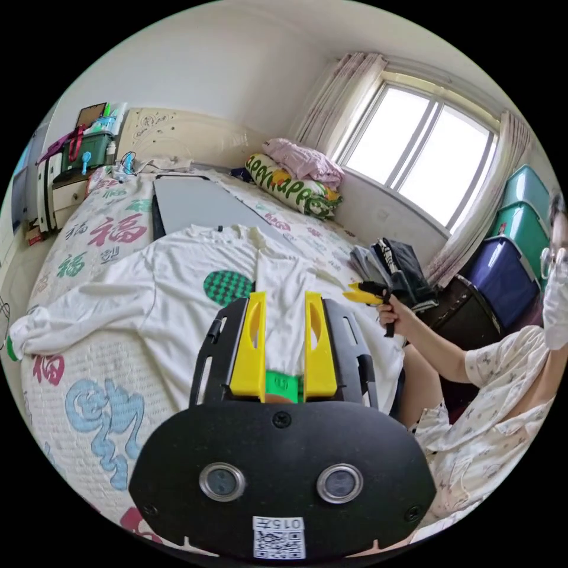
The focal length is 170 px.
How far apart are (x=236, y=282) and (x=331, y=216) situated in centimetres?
178.3

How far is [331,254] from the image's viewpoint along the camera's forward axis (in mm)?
993

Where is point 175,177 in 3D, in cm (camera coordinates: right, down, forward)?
(-95.7, -97.5, 105.0)

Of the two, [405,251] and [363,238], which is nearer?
[405,251]

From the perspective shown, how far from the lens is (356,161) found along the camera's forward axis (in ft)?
5.961

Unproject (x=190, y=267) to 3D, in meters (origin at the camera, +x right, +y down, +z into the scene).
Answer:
(-0.272, -0.065, 0.427)

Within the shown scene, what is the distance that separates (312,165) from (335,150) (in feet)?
2.709

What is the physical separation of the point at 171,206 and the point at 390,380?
1166mm

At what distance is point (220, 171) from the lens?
1713 millimetres

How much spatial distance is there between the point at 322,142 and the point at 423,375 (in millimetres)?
2583

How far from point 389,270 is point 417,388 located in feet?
2.048

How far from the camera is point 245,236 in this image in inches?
26.14

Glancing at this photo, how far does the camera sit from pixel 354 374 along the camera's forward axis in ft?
0.214

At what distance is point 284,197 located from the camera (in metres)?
1.491

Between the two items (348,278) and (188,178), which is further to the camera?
(188,178)

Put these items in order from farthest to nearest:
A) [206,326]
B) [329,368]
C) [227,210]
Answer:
[227,210]
[206,326]
[329,368]

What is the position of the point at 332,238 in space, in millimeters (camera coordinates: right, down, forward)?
(397, -429, 1329)

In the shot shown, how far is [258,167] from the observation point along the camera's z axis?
5.370ft

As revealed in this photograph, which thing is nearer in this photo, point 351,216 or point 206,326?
point 206,326

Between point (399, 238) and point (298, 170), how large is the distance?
1249 millimetres

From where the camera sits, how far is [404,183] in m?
1.455

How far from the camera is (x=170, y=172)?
1105 mm

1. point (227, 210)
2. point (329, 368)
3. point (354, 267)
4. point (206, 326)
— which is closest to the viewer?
point (329, 368)
